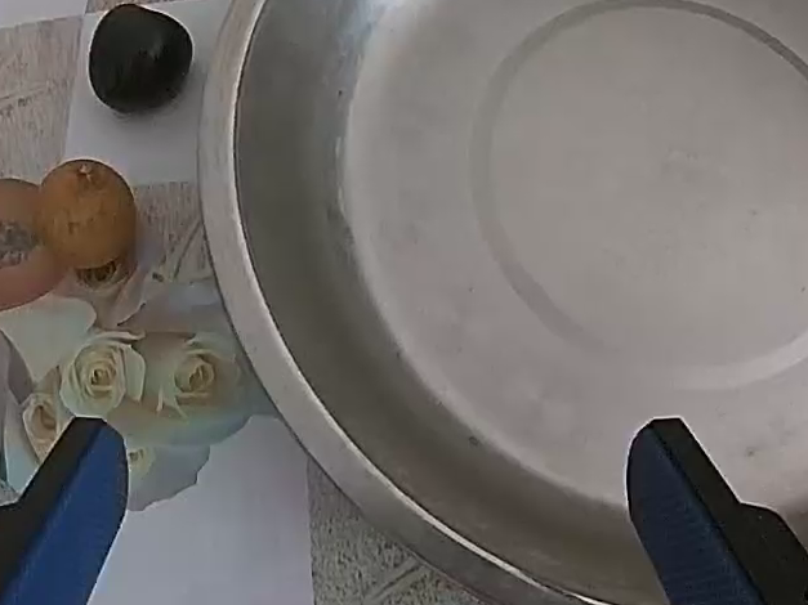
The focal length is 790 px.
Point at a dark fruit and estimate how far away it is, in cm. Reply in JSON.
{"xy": [142, 54], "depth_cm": 19.9}
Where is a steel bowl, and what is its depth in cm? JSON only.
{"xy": [607, 112], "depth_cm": 20.6}
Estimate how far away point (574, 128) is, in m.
0.20
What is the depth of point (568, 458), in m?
0.17
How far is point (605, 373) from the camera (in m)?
0.18
